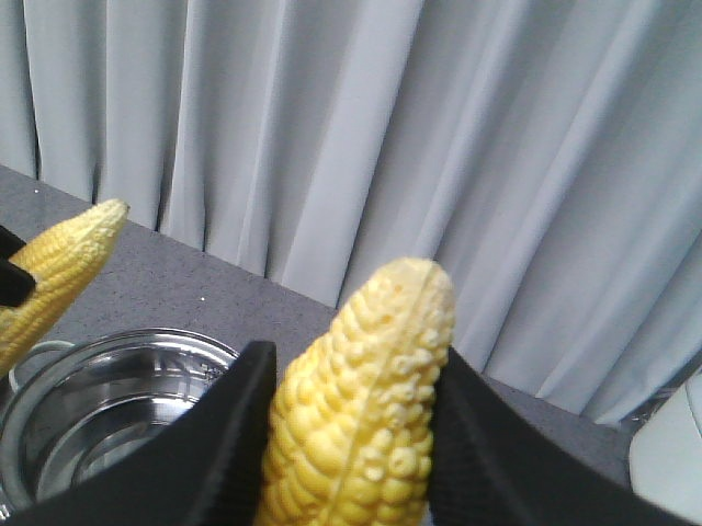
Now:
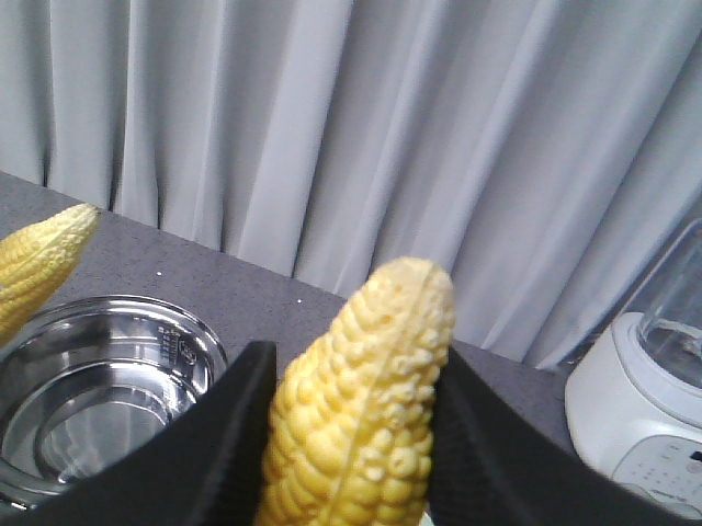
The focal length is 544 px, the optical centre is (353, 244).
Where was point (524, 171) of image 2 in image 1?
[595, 212]
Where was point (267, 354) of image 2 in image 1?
on the gripper
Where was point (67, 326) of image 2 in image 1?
[109, 358]
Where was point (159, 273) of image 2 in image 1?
[203, 299]
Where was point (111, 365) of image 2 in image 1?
[153, 400]
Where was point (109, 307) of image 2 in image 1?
[153, 340]
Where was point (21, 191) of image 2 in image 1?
[71, 207]
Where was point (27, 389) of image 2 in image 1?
[66, 424]
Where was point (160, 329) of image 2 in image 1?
[204, 366]
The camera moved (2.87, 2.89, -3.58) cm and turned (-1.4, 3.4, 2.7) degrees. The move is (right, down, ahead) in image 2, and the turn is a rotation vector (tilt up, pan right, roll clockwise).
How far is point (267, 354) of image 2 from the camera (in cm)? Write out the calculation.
Same point in image 1: it moves with the camera, so can't triangulate
Depth ≈ 11.1 cm
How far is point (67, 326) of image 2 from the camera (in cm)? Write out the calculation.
Same point in image 1: (109, 358)
Lens distortion: small
Corrected for the turn = (109, 358) rotated by (1.4, -3.4, -2.7) degrees = (76, 360)
Disparity in y = 360 - 326 = 34 px
Pixels from centre = 360 - 244 = 116 px
Depth = (focal length * move down - pixels from centre * move ahead) / disparity = (544 * 2.89 - 116 * (-3.58)) / 34 = (1572.16 - (-415.28)) / 34 = 1987.44 / 34 = 58.5 cm
